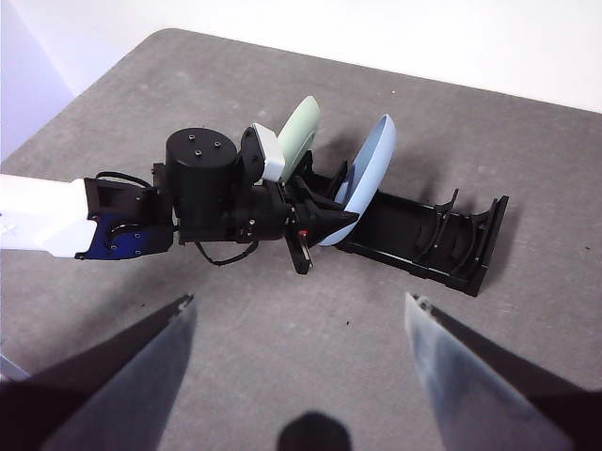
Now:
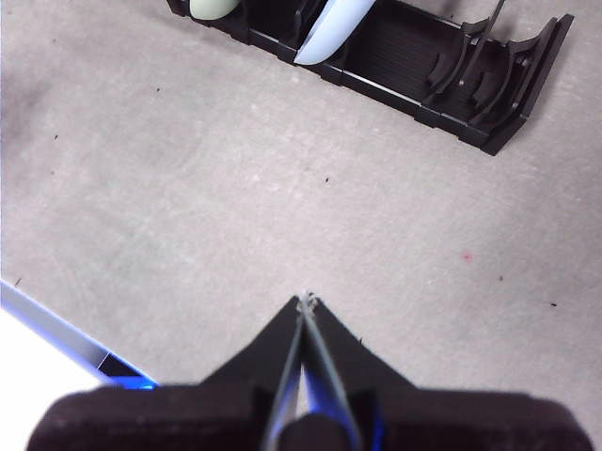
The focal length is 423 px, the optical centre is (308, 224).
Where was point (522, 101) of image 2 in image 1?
[481, 256]
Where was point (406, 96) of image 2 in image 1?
[401, 257]
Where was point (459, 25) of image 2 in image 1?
[432, 207]
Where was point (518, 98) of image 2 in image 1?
[478, 253]
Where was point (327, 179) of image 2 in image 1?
[348, 323]
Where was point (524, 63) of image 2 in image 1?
[484, 228]
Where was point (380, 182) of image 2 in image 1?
[389, 323]
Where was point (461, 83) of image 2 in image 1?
[435, 246]
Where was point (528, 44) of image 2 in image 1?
[484, 216]
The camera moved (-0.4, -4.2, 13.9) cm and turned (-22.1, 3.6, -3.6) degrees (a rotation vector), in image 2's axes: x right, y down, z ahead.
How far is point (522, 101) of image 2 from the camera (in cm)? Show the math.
In image 1: (481, 256)
Lens distortion: small
With the camera's turn undone = (481, 256) rotated by (22.1, -3.6, 3.6) degrees = (460, 100)
Shift in x = 460 − 522 = -62 px
Pixels from centre = 460 − 308 = 152 px
Depth = (focal length × move right − pixels from centre × move ahead) ÷ shift = (423 × (-0.4) − 152 × 13.9) ÷ (-62) = (-169.2 − 2112.8) ÷ (-62) = -2282 ÷ (-62) = 36.8 cm
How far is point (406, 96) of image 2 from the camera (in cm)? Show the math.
In image 1: (401, 257)
Lens distortion: small
With the camera's turn undone = (401, 257) rotated by (22.1, -3.6, 3.6) degrees = (380, 95)
Shift in x = 380 − 406 = -26 px
Pixels from centre = 380 − 308 = 72 px
Depth = (focal length × move right − pixels from centre × move ahead) ÷ shift = (423 × (-0.4) − 72 × 13.9) ÷ (-26) = (-169.2 − 1000.8) ÷ (-26) = -1170 ÷ (-26) = 45.0 cm
